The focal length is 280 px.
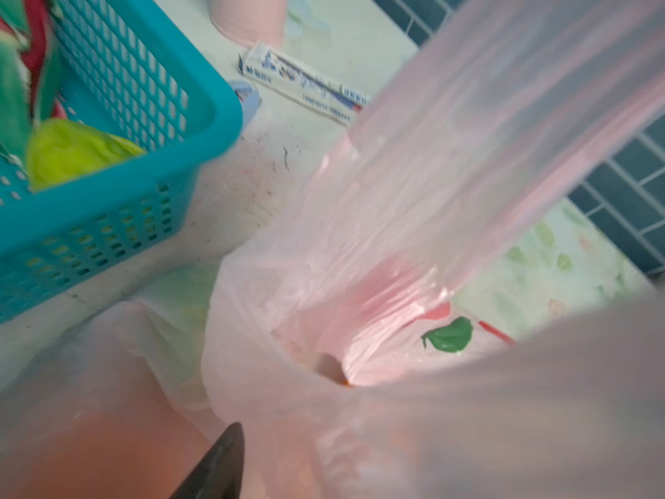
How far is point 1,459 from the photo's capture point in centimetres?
13.1

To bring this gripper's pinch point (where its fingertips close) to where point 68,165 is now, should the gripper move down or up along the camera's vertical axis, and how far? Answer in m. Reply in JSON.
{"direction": "up", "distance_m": 0.098}

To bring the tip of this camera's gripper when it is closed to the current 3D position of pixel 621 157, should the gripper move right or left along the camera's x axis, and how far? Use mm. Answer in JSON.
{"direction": "right", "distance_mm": 441}

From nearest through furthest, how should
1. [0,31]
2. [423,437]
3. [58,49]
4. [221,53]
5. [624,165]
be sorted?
1. [423,437]
2. [0,31]
3. [58,49]
4. [221,53]
5. [624,165]

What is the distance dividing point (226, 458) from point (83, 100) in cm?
29.7

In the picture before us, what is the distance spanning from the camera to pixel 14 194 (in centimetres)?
19.3

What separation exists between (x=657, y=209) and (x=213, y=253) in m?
0.626

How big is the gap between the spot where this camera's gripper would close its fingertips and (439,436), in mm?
143

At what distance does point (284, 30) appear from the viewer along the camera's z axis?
15.04 inches

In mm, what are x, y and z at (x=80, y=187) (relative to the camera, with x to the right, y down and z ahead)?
(-96, -22, 106)

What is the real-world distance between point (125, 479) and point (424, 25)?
2.396ft

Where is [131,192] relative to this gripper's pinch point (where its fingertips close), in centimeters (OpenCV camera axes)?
(-7.8, -7.9, 2.3)

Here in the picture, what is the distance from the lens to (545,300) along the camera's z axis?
1.064 feet

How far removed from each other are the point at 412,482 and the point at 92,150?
0.255 m

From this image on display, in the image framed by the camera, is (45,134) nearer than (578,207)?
Yes

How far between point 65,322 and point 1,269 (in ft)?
0.217

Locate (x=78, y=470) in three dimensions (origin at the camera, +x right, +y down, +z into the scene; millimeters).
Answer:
(-137, 110, 138)

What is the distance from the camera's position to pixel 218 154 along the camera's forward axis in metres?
0.137

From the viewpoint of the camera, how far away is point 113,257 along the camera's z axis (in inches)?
6.85

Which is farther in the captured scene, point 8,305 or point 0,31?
point 0,31

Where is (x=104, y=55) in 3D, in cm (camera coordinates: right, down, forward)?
(-15.7, -12.4, 20.0)

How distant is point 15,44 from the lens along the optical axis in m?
0.180

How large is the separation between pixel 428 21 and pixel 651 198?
463mm

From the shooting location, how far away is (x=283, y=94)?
0.341 m

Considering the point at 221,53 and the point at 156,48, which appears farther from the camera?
the point at 221,53

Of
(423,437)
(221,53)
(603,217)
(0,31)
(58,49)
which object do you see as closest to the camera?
(423,437)

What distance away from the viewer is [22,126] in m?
0.189
